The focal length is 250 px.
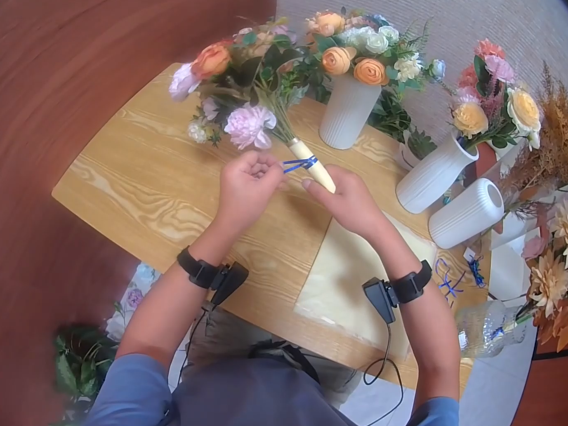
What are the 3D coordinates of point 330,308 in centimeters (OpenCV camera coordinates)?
(8.9, 17.3, 43.8)

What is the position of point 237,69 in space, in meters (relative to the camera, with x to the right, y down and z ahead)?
(-0.049, -0.170, 0.262)

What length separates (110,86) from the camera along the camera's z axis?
538mm

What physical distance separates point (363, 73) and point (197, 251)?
37.5cm

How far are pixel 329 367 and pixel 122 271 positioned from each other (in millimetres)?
1000

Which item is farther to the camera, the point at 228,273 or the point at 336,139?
the point at 336,139

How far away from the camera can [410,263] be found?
0.310m

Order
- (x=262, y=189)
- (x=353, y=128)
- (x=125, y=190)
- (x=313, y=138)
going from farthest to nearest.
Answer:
(x=313, y=138), (x=353, y=128), (x=125, y=190), (x=262, y=189)

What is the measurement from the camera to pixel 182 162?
539 mm

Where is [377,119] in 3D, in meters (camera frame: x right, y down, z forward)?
(0.534, -0.524, 1.290)

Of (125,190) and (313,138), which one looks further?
(313,138)

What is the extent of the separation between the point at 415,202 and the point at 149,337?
0.588 m

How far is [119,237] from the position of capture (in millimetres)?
444

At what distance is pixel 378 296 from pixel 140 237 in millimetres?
447

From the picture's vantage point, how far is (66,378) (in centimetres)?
50.7

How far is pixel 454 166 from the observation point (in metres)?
0.413

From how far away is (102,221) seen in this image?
1.474ft

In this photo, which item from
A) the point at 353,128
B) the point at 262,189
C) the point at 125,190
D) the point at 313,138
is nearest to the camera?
the point at 262,189

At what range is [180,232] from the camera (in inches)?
18.48

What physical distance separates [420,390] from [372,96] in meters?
0.535

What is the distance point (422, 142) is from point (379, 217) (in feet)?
1.205

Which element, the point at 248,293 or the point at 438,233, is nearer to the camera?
the point at 248,293

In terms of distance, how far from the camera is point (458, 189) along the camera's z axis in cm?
60.2
